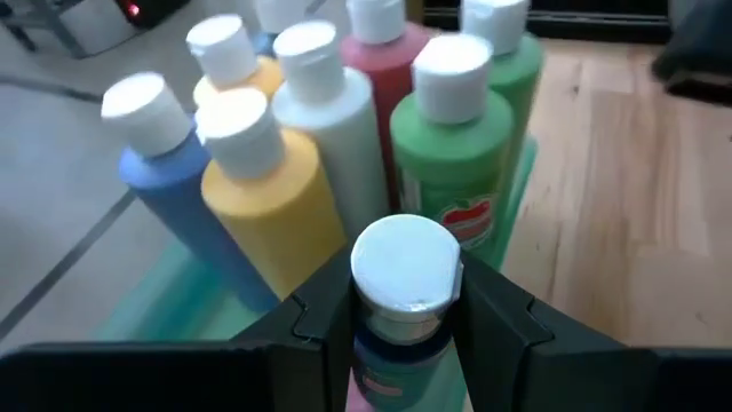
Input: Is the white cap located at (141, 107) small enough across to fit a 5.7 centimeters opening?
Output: yes
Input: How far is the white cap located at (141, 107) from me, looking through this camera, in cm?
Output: The depth is 14.0 centimeters.
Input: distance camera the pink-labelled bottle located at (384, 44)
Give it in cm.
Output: About 18.4 centimeters from the camera.
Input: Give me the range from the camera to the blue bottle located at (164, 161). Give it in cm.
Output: Roughly 15.5 centimeters from the viewpoint.
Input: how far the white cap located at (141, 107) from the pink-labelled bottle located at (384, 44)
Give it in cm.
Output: My estimate is 11.3 centimeters.
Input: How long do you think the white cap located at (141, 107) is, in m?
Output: My estimate is 0.033 meters.
